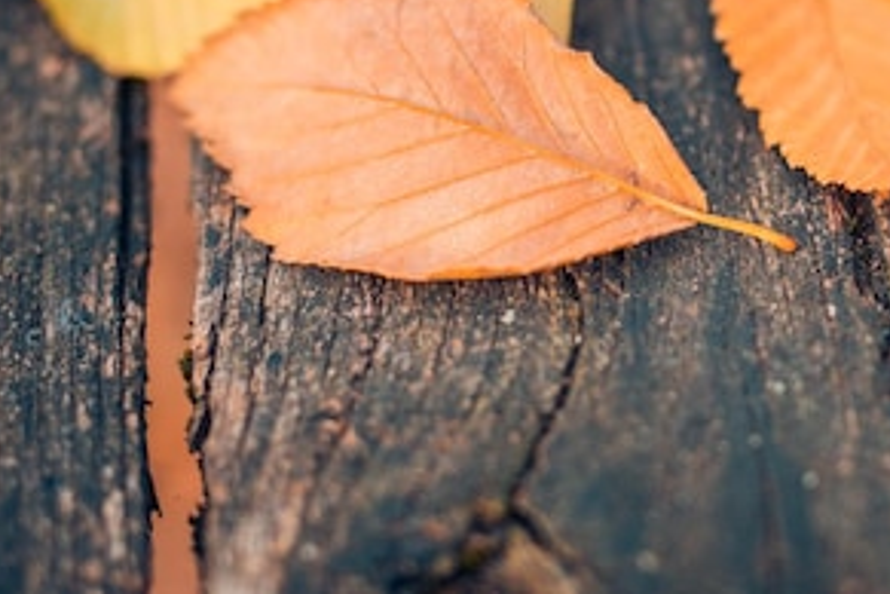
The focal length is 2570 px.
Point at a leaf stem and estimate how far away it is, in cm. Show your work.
Pixel: (735, 228)
Opposite edges: (662, 203), (796, 246)
Apparent span = √((796 − 662)² + (246 − 203)²) = 141 px
Actual span ≈ 1.4 cm
Distance = focal length × actual span ÷ apparent span = 2570 × 1.4 ÷ 141 = 25.5 cm
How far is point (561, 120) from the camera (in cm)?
25.6
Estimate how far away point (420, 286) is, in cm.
25.3
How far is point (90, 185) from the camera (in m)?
0.270
